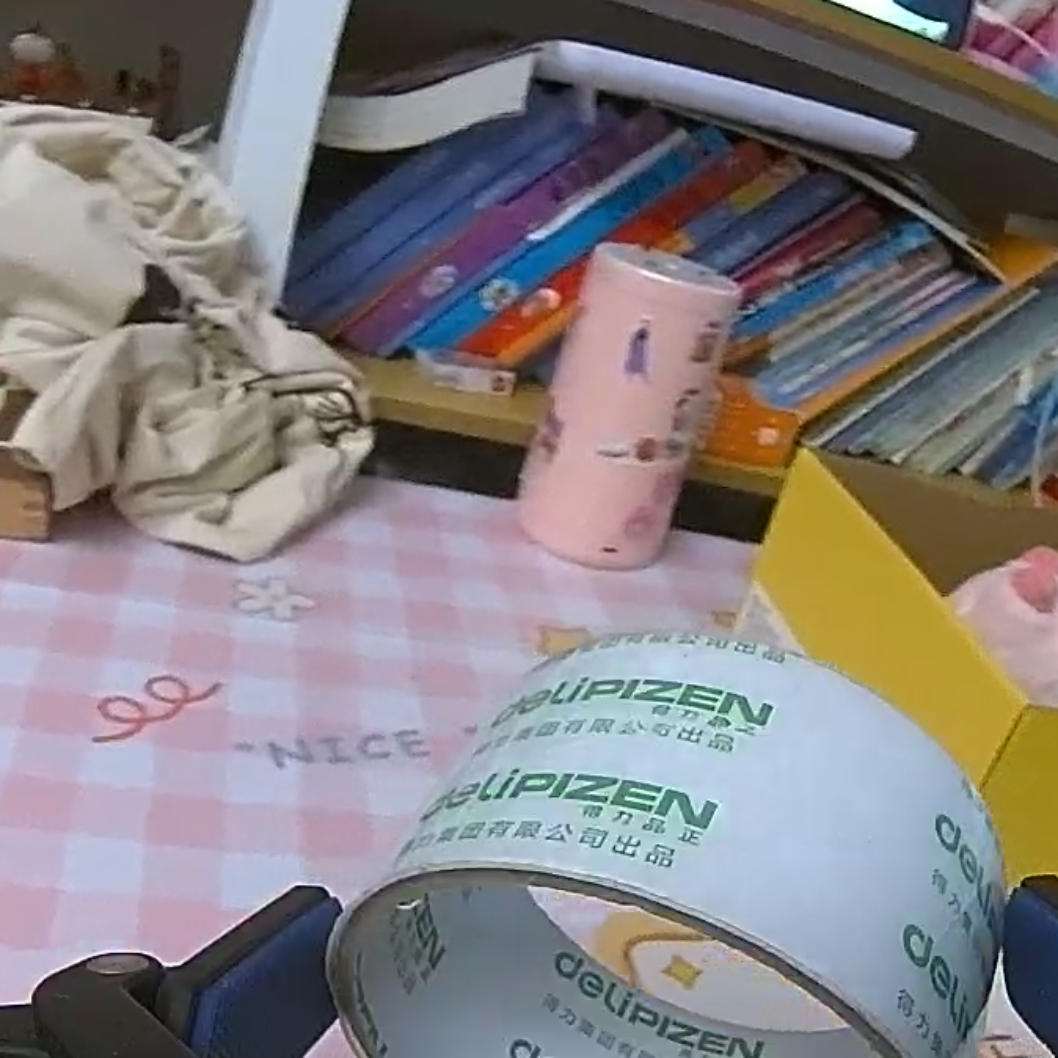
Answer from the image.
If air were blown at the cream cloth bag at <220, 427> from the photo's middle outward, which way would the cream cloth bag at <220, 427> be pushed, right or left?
Left
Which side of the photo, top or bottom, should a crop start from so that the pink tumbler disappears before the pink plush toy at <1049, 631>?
Top
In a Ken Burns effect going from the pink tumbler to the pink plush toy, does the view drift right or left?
Right
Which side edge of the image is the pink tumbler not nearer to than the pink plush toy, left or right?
Right
